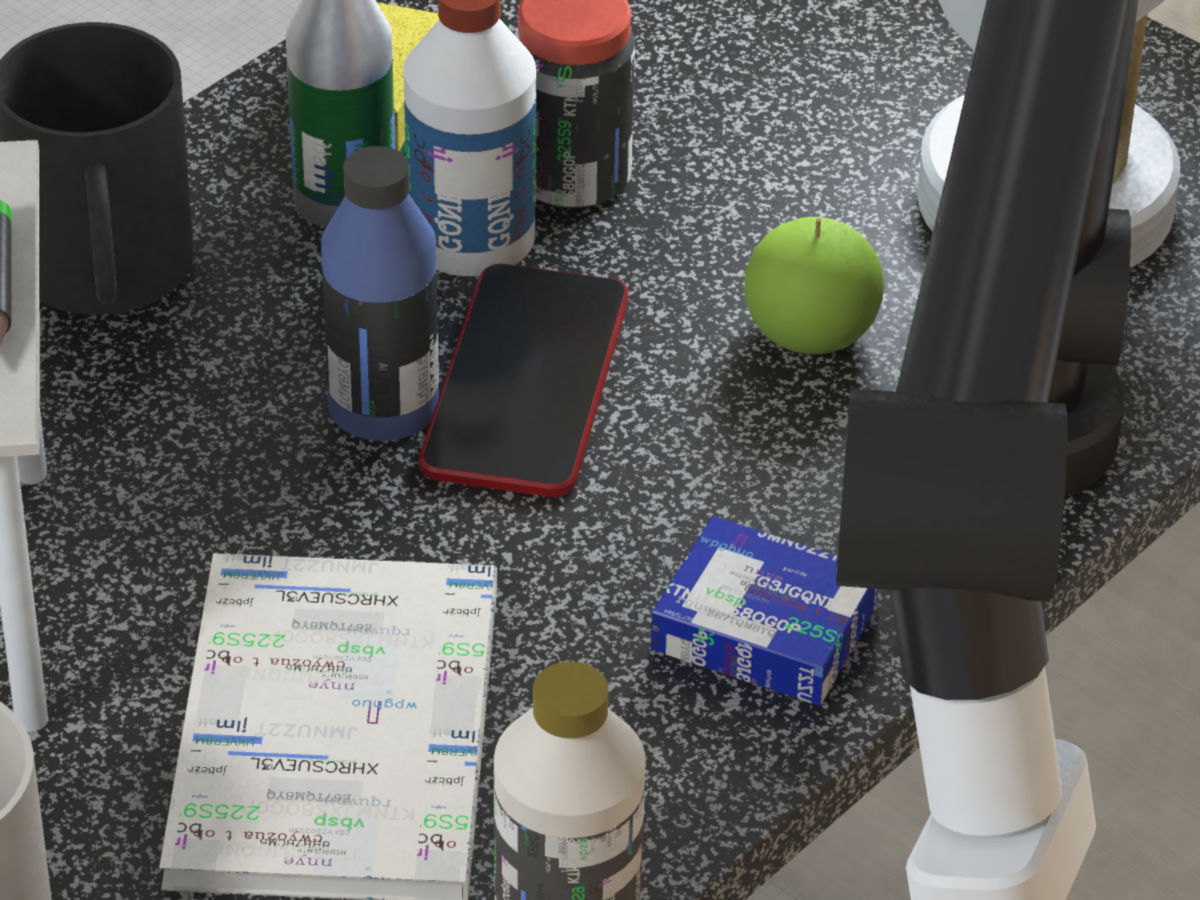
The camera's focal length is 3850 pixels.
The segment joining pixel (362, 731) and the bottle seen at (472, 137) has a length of 0.34 m.
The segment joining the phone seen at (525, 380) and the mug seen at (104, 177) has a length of 0.22 m.
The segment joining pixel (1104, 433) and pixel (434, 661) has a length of 0.34 m.
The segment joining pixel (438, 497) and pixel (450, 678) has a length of 0.13 m.
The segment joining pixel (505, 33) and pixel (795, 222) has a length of 0.17 m.
